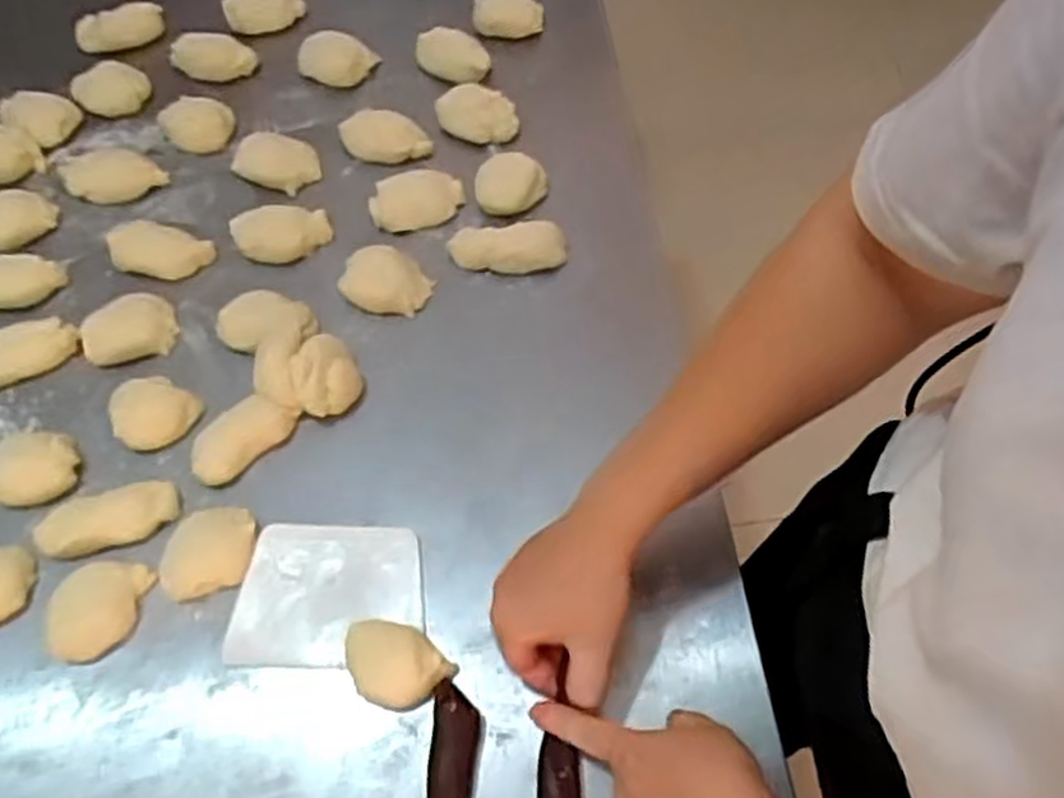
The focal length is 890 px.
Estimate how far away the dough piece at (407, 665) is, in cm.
56.5
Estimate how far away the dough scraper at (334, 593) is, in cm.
60.0
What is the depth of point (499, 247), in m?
0.701
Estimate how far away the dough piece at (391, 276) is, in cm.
70.2
